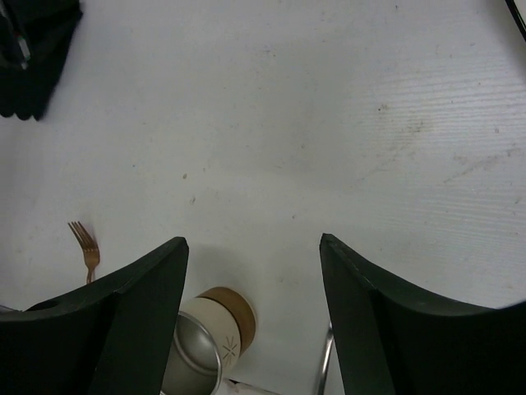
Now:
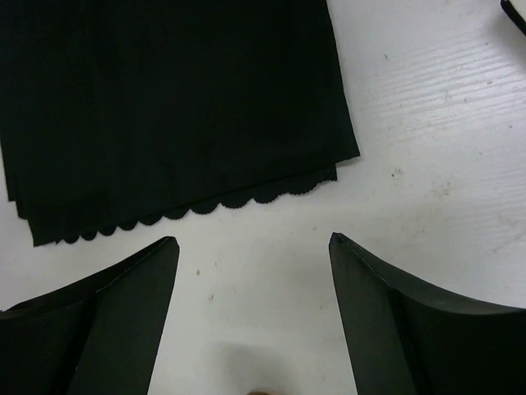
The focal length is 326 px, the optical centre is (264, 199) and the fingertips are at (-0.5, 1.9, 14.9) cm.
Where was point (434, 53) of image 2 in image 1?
[436, 13]
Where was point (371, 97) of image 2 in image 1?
[376, 40]
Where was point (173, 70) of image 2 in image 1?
out of view
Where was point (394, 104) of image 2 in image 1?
[394, 49]
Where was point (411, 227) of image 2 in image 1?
[385, 154]
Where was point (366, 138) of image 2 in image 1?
[364, 75]
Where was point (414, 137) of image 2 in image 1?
[404, 79]
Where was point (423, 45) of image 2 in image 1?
[429, 4]
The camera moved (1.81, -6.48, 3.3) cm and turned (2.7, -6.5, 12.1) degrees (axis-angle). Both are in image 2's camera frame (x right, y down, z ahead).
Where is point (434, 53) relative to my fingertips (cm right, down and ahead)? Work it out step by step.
Same point in image 1: (436, 13)
Lens distortion: small
Without the rotation = (436, 13) rotated by (-2.7, 6.5, -12.1) degrees = (436, -14)
Parallax in y = -14 - 53 = -67 px
Pixels from centre = -14 - 199 = -213 px
Depth = (focal length * move down - pixels from centre * move ahead) / parallax = (326 * (-6.48) - (-213) * 3.3) / (-67) = (-2112.48 - (-702.9)) / (-67) = -1409.58 / (-67) = 21.0 cm
Right of the camera ~ 11.1 cm
Down from the camera ~ -9.5 cm
Offset = (right, down, depth) - fingertips = (11.1, -9.5, 21.0) - (-0.5, 1.9, 14.9) = (11.6, -11.4, 6.1) cm
Would closing now pinch that exact spot? no
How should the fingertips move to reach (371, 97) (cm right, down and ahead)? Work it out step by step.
Same point in image 1: (376, 40)
Lens distortion: small
Without the rotation = (376, 40) rotated by (-2.7, 6.5, -12.1) degrees = (380, 29)
Parallax in y = 29 - 97 = -68 px
Pixels from centre = 29 - 199 = -170 px
Depth = (focal length * move down - pixels from centre * move ahead) / parallax = (326 * (-6.48) - (-170) * 3.3) / (-68) = (-2112.48 - (-561)) / (-68) = -1551.48 / (-68) = 22.8 cm
Right of the camera = (x - centre x) * depth / focal length = (371 - 264) * 22.8 / 326 = 7.5 cm
Down from the camera = (y - centre y) * depth / focal length = (97 - 199) * 22.8 / 326 = -7.1 cm
Offset = (right, down, depth) - fingertips = (7.5, -7.1, 22.8) - (-0.5, 1.9, 14.9) = (8.0, -9.0, 7.9) cm
Would closing now pinch that exact spot? no
